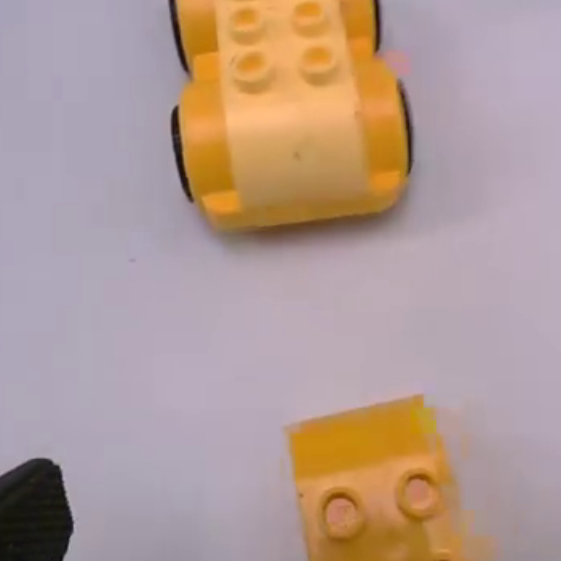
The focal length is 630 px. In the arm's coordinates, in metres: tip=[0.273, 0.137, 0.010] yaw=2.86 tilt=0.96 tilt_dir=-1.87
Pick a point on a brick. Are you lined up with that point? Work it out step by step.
Brick: at (389, 517)
Spot straight below the gripper: (363, 512)
Gap right in the image ~ 0.004 m
Gap up in the image ~ -0.001 m
Image right, in the arm's axes = (cos(yaw), sin(yaw)) = (cos(2.86), sin(2.86)) = (-0.961, 0.278)
Image up, in the arm's axes = (-sin(yaw), cos(yaw)) = (-0.278, -0.961)
Move = gap right * image right + gap up * image up = 0.004 * (-0.961, 0.278) + (-0.001) * (-0.278, -0.961) = (-0.004, 0.002) m
Goal = tip + move = (0.273, 0.137) + (-0.004, 0.002) = (0.269, 0.139) m
Length of the move = sqrt((-0.004)**2 + 0.002**2) = 0.004 m
Lined up (within 0.02 m)? 0.004 < 0.02, so yes
